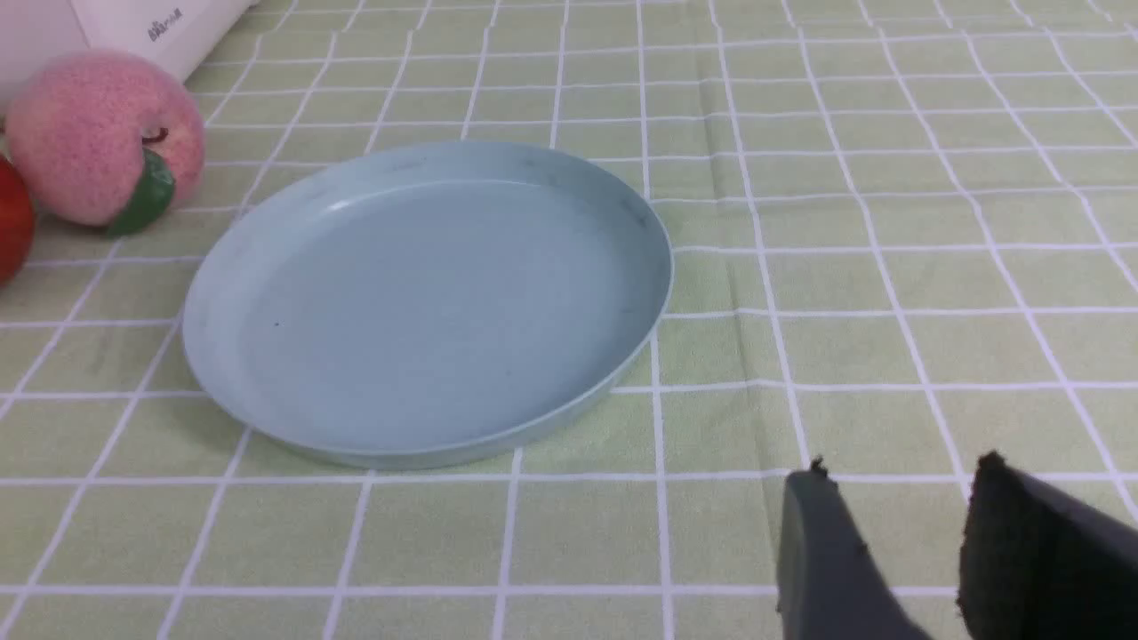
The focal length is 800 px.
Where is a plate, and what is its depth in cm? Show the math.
Pixel: (428, 296)
Opposite edges: (188, 361), (671, 250)
Size in the image = √((671 - 188)² + (361 - 250)²) = 496 px
Actual size ≈ 18.7 cm
Depth = focal length × actual size / size in the image = 800 × 18.7 / 496 = 30.2 cm
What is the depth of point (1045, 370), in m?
0.29
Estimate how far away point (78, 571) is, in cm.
24.9
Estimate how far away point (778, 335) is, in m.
0.31
